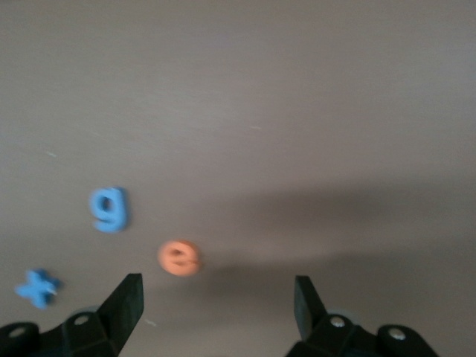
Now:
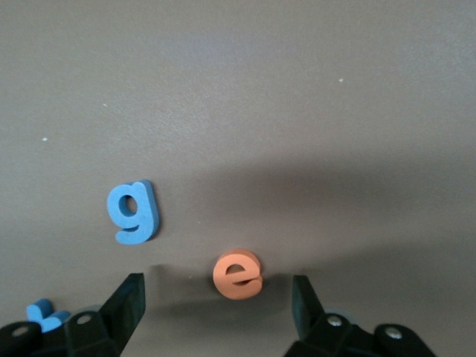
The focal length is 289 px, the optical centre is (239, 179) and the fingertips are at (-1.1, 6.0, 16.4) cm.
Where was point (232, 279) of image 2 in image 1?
[175, 260]
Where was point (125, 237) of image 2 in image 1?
[102, 226]
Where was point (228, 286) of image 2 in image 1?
[172, 265]
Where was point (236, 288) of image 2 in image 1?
[177, 267]
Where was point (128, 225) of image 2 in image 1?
[104, 218]
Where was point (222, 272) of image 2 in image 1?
[168, 254]
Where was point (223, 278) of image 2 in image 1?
[168, 258]
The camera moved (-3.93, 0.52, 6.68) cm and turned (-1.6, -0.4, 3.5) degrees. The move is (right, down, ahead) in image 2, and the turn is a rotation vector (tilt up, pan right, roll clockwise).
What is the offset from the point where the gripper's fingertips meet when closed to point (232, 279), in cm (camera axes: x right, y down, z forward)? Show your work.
Match in image 1: (175, 260)
Lens distortion: small
Without the rotation = (175, 260) rotated by (1.6, 0.4, -3.5) degrees = (182, 255)
Shift in x = 182 - 232 = -50 px
Pixels from centre = 182 - 239 = -57 px
Depth = (focal length × move right - pixels from centre × move ahead) / shift = (289 × (-3.93) - (-57) × 6.68) / (-50) = (-1135.77 - (-380.76)) / (-50) = -755.01 / (-50) = 15.1 cm
Right of the camera = (x - centre x) × depth / focal length = (232 - 239) × 15.1 / 289 = -0.4 cm
Down from the camera = (y - centre y) × depth / focal length = (279 - 179) × 15.1 / 289 = 5.2 cm
Offset = (right, down, depth) - fingertips = (-0.4, 5.2, 15.1) - (-1.1, 6.0, 16.4) = (0.7, -0.8, -1.3) cm
Is that point where the fingertips would close? yes
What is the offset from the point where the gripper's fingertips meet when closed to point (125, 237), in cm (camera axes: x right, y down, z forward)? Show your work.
Match in image 1: (102, 226)
Lens distortion: small
Without the rotation = (102, 226) rotated by (1.6, 0.4, -3.5) degrees = (108, 226)
Shift in x = 108 - 125 = -17 px
Pixels from centre = 108 - 239 = -131 px
Depth = (focal length × move right - pixels from centre × move ahead) / shift = (289 × (-3.93) - (-131) × 6.68) / (-17) = (-1135.77 - (-875.08)) / (-17) = -260.69 / (-17) = 15.3 cm
Right of the camera = (x - centre x) × depth / focal length = (125 - 239) × 15.3 / 289 = -6.0 cm
Down from the camera = (y - centre y) × depth / focal length = (237 - 179) × 15.3 / 289 = 3.1 cm
Offset = (right, down, depth) - fingertips = (-6.0, 3.1, 15.3) - (-1.1, 6.0, 16.4) = (-4.9, -2.9, -1.1) cm
Is that point where the fingertips would close? no
